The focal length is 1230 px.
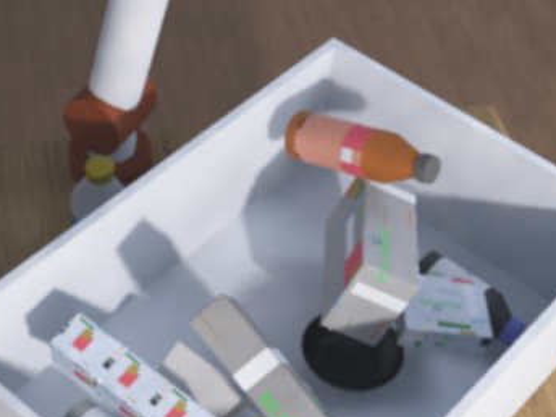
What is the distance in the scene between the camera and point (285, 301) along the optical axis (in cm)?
136.7

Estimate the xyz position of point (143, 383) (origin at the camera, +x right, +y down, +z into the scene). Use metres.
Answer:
(-0.123, 0.160, 1.114)

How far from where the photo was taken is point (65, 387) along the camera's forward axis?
1254 mm

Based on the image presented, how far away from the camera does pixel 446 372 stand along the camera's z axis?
132.3 centimetres

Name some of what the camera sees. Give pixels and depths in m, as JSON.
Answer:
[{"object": "box", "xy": [445, 315], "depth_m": 1.262}]

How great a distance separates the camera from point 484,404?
113.0cm

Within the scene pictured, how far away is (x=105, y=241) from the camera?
1229 millimetres

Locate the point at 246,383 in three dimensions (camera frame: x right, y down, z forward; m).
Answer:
(-0.028, 0.156, 1.091)

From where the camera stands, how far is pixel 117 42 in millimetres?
1305

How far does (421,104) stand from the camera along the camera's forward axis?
1379 mm

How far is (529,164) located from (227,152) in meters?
0.319

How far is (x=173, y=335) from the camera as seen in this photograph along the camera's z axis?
4.319ft
